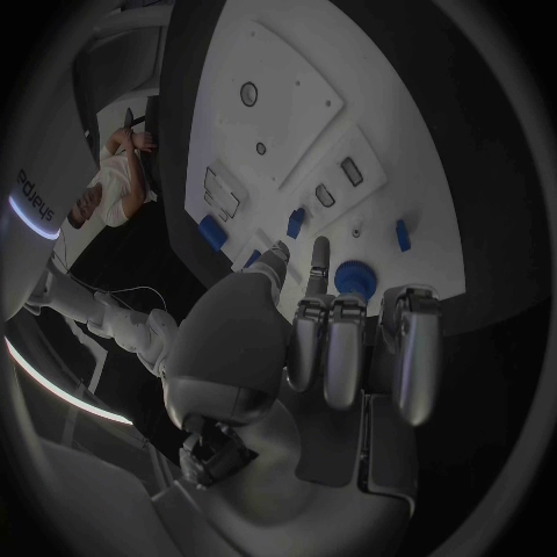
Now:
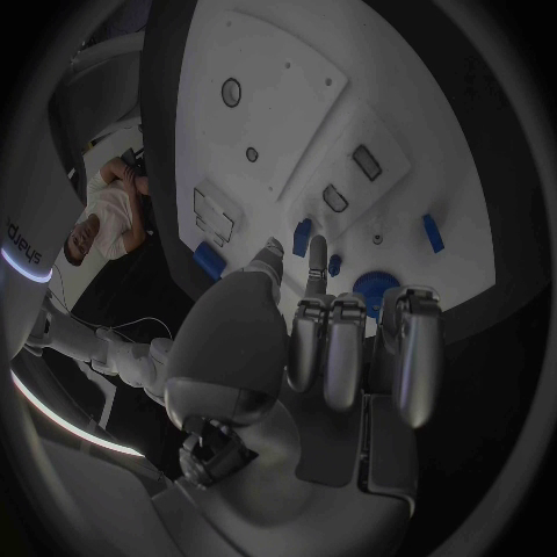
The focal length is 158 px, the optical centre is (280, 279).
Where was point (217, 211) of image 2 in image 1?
[225, 190]
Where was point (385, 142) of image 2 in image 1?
[368, 157]
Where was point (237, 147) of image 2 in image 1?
[249, 140]
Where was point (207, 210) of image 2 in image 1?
[216, 188]
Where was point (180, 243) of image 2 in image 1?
[185, 213]
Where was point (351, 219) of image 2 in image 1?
[336, 214]
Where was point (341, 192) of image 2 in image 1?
[330, 191]
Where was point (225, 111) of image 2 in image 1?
[242, 108]
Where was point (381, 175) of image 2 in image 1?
[362, 183]
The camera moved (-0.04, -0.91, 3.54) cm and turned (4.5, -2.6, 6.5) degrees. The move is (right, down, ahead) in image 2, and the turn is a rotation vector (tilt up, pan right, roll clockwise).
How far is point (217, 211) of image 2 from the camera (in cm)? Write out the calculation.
In image 1: (225, 190)
Lens distortion: too large to triangulate
Estimated depth ≈ 18.2 cm
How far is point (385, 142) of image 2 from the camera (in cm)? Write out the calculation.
In image 1: (368, 157)
Lens distortion: too large to triangulate
Estimated depth ≈ 8.0 cm
